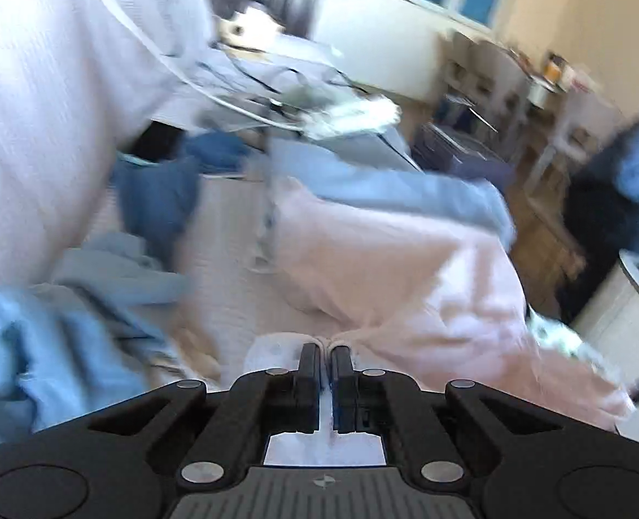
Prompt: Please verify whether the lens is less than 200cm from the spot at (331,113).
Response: Yes.

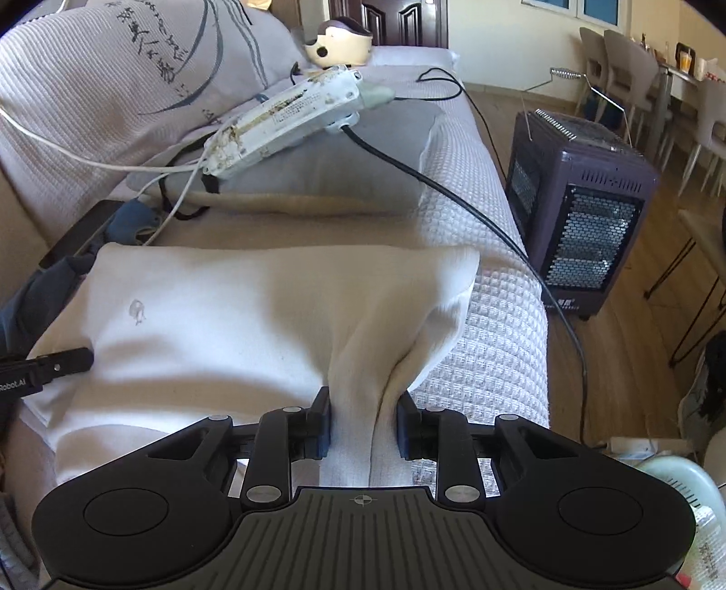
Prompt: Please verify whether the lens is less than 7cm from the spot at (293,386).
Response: No.

